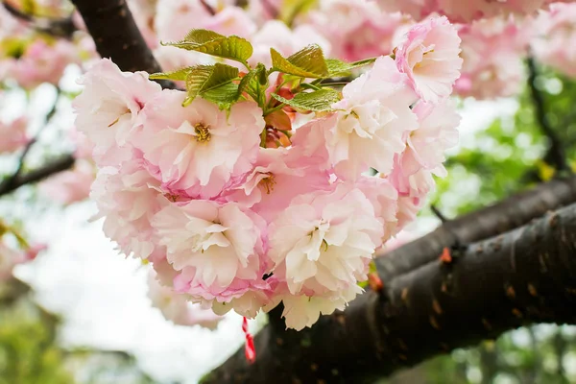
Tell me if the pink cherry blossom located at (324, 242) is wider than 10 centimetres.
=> No.
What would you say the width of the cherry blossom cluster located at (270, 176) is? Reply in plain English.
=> Something like 13.6 centimetres.
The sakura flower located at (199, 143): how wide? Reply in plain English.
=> Probably around 4.5 centimetres.
